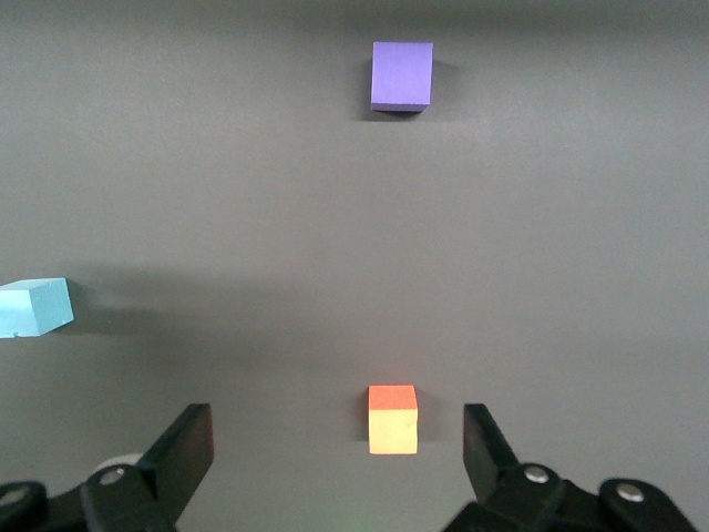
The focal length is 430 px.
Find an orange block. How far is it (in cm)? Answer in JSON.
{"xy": [392, 401], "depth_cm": 54.6}
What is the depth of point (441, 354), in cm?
57.2
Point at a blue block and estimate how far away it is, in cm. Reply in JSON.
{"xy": [36, 305], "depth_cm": 51.8}
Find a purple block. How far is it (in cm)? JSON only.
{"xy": [402, 65], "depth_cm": 44.3}
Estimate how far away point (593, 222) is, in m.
0.527
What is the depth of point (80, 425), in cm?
61.4
